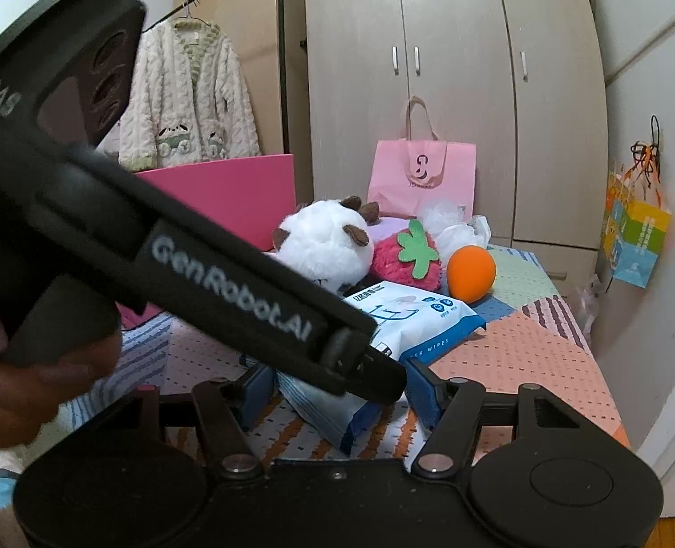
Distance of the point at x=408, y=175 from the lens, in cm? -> 94.0
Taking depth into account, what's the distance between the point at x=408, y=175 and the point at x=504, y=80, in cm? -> 47.3
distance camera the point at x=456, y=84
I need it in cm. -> 88.5
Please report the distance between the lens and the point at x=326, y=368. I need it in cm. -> 6.7
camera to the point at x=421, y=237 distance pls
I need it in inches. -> 9.7
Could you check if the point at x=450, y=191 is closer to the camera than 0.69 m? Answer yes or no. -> no
